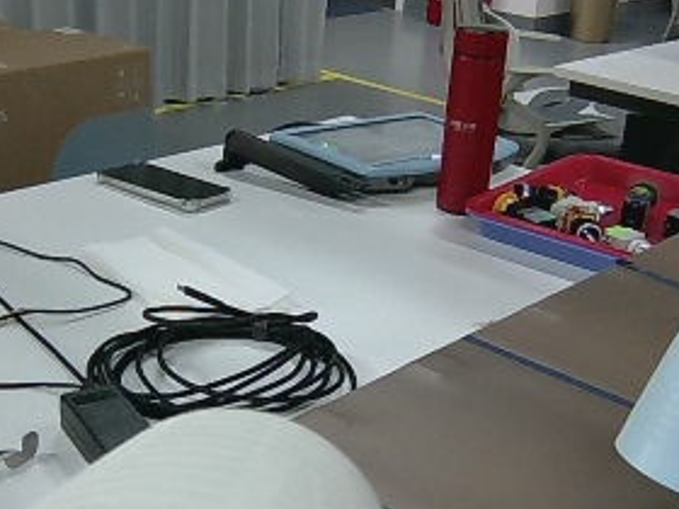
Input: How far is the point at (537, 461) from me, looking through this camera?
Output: Estimated at 2.4 feet.
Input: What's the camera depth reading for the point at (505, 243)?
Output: 4.3 feet, roughly.
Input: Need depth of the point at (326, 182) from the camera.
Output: Looks like 4.7 feet.
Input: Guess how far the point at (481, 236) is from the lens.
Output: Somewhere near 4.3 feet.
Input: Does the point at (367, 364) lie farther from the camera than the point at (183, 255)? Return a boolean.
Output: false
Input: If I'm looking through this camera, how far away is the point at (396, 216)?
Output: Maybe 4.5 feet.
